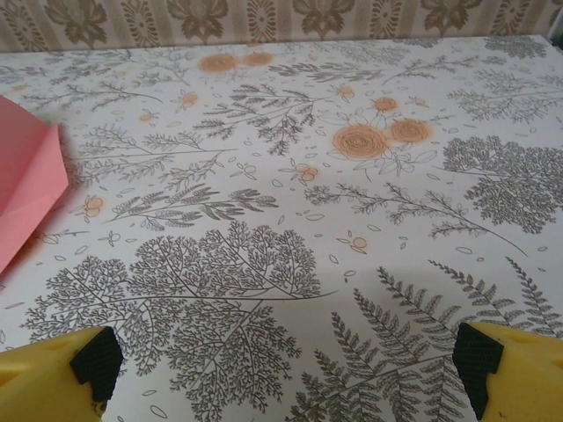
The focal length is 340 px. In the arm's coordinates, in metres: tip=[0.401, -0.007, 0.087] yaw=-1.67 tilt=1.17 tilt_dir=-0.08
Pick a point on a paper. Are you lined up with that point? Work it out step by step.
Paper: at (33, 180)
Spot straight below the gripper: (294, 406)
Error right in the image ≈ -0.180 m
Error up in the image ≈ 0.143 m
Image right, in the arm's axes = (cos(yaw), sin(yaw)) = (cos(-1.67), sin(-1.67)) = (-0.099, -0.995)
Image up, in the arm's axes = (-sin(yaw), cos(yaw)) = (0.995, -0.099)
Move = error right * image right + error up * image up = -0.180 * (-0.099, -0.995) + 0.143 * (0.995, -0.099) = (0.160, 0.165) m
New position = tip + move = (0.401, -0.007) + (0.160, 0.165) = (0.561, 0.158) m
Distance to move = sqrt(0.160^2 + 0.165^2) = 0.230 m
Lined up (within 0.02 m)? 0.230 >= 0.02, so no
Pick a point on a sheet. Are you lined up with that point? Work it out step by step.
Sheet: at (286, 219)
Spot straight below the gripper: (294, 406)
Error right in the image ≈ -0.002 m
Error up in the image ≈ 0.104 m
Image right, in the arm's axes = (cos(yaw), sin(yaw)) = (cos(-1.67), sin(-1.67)) = (-0.099, -0.995)
Image up, in the arm's axes = (-sin(yaw), cos(yaw)) = (0.995, -0.099)
Move = error right * image right + error up * image up = -0.002 * (-0.099, -0.995) + 0.104 * (0.995, -0.099) = (0.104, -0.008) m
New position = tip + move = (0.401, -0.007) + (0.104, -0.008) = (0.505, -0.015) m
Distance to move = sqrt(0.104^2 + (-0.008)^2) = 0.104 m
Lined up (within 0.02 m)? 0.104 >= 0.02, so no
